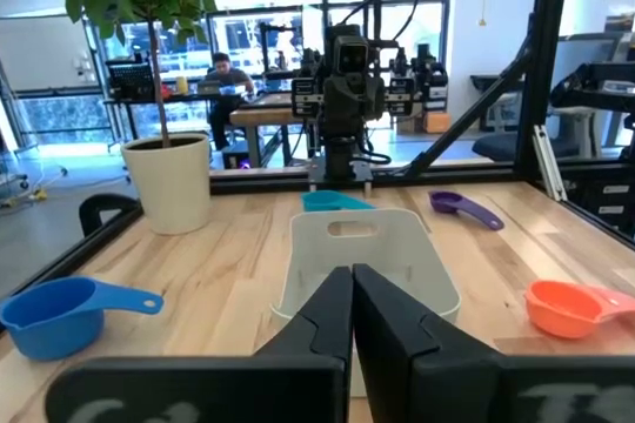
The along-axis distance from the fingertips to the blue cup at (71, 315) works out to 0.195 metres.
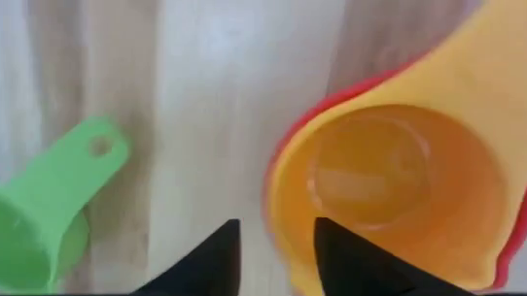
The along-axis distance from the fingertips to the glossy yellow cup at (409, 163) works out to 0.041 metres.
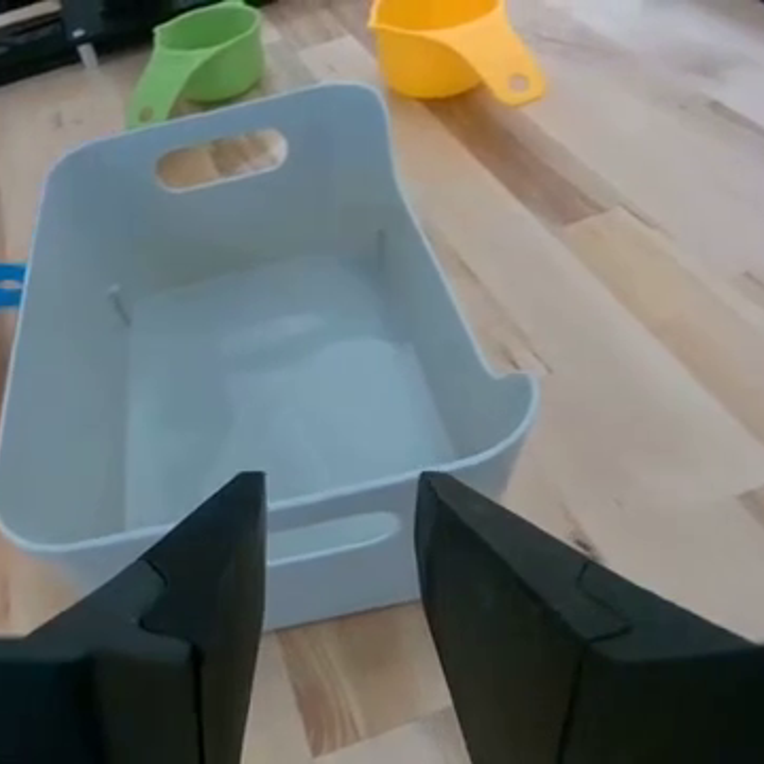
The along-axis distance from the fingertips to the yellow cup works out to 0.321 metres.
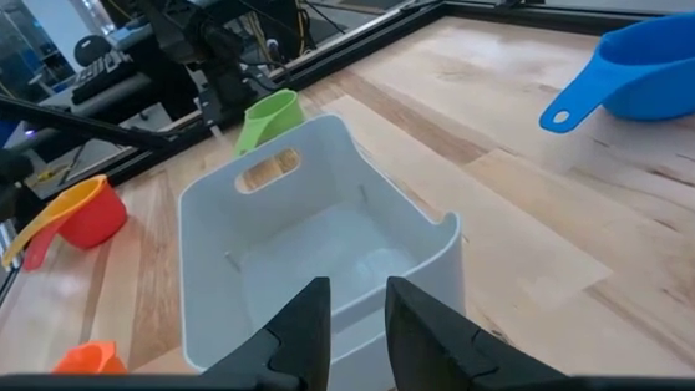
The along-axis distance from the fingertips to the dark blue measuring cup at (647, 76) works out to 0.188 metres.
